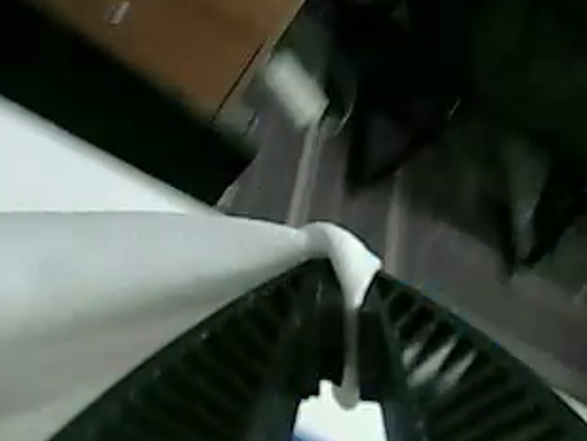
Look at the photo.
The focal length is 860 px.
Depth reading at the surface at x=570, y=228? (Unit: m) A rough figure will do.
2.4 m

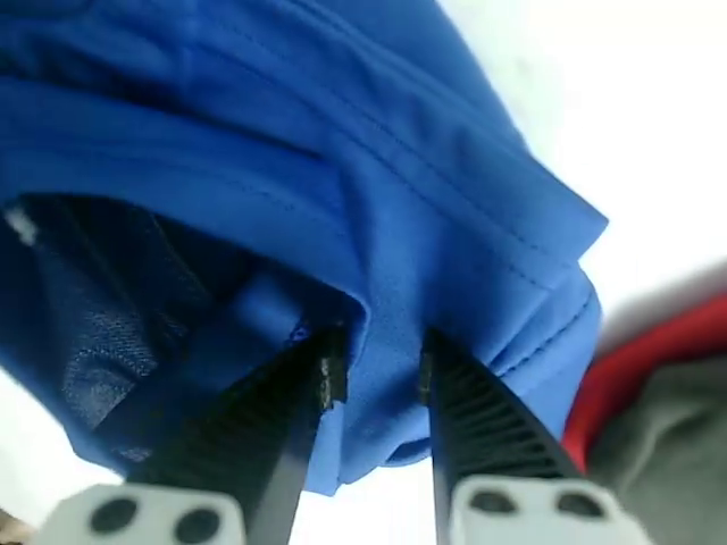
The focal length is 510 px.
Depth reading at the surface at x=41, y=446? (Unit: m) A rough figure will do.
0.2 m

